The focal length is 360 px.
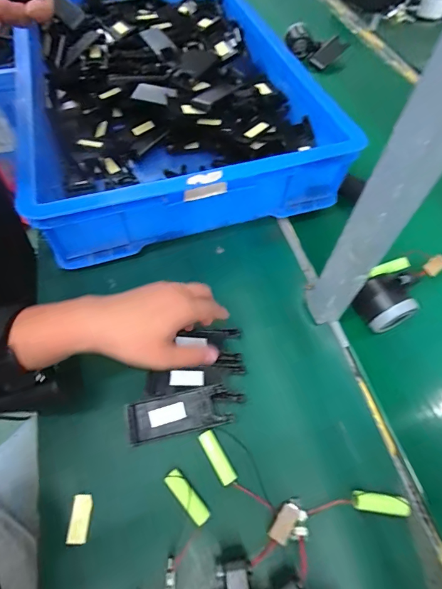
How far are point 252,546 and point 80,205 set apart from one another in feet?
1.19

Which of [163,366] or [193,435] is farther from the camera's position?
[193,435]

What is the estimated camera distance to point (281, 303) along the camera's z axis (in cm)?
46.7

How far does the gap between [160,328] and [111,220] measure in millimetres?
194

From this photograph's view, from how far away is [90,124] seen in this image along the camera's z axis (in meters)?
0.60

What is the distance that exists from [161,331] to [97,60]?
53.2 cm

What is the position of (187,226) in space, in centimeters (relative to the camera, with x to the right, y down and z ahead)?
(-4.6, -9.6, 49.3)

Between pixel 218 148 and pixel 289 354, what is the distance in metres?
0.33

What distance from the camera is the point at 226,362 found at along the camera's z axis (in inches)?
16.34

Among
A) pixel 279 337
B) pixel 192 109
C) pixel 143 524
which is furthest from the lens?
pixel 192 109

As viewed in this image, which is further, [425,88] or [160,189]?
[160,189]

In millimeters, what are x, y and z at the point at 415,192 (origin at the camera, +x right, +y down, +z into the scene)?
(138, -73, 251)

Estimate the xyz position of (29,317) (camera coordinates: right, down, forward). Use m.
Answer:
(-0.165, 0.018, 0.317)

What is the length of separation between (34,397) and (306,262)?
35.6 centimetres

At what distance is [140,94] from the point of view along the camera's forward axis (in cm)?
55.5

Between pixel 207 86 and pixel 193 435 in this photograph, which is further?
pixel 207 86

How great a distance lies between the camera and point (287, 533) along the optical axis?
13.45 inches

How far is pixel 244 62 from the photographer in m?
0.60

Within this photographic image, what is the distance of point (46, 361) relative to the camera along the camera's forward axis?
1.050 ft

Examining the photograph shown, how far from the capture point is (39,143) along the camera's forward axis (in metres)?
0.53

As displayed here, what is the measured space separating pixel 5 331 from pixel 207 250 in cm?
26.7

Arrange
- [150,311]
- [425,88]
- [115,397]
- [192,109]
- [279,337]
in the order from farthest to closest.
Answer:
[192,109], [279,337], [115,397], [150,311], [425,88]

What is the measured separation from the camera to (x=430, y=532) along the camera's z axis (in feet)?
1.22
